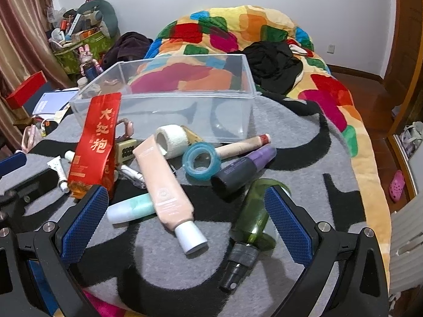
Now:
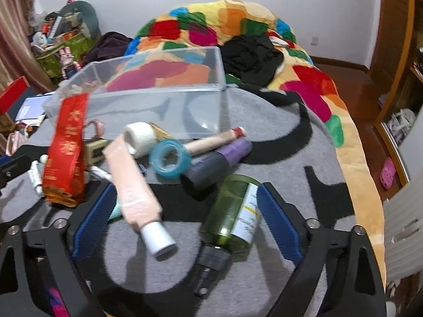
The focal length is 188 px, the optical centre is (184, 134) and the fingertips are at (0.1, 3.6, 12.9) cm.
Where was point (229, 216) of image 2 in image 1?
[259, 216]
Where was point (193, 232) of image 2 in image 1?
[222, 232]
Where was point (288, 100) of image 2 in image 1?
[309, 110]
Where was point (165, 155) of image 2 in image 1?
[196, 158]
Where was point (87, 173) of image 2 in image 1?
[116, 171]
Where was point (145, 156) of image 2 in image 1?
[177, 158]
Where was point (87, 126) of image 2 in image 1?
[117, 125]
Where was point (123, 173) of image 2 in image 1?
[155, 173]
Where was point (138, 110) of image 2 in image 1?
[165, 112]
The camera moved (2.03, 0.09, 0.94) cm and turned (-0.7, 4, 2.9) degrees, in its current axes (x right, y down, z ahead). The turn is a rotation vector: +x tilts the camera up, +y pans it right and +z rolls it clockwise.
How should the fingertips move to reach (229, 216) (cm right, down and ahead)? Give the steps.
Match in image 1: (259, 216)
Lens distortion: too large to triangulate
Estimated depth ~ 11.5 cm
Right of the camera ~ 3.0 cm
Down from the camera ~ 5.5 cm
From the fingertips = (right, down, depth) - fingertips = (3.0, 5.5, 11.5) - (0.1, 3.6, 12.9) = (2.9, 1.9, -1.4) cm
Between the fingers? maybe
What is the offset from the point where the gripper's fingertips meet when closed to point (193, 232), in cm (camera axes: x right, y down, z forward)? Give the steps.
Match in image 1: (222, 232)
Lens distortion: too large to triangulate
Estimated depth ~ 14.2 cm
Right of the camera ~ 0.7 cm
Down from the camera ~ 8.2 cm
From the fingertips = (right, down, depth) - fingertips = (0.7, 8.2, 14.2) - (0.1, 3.6, 12.9) = (0.6, 4.6, 1.3) cm
Between the fingers? no
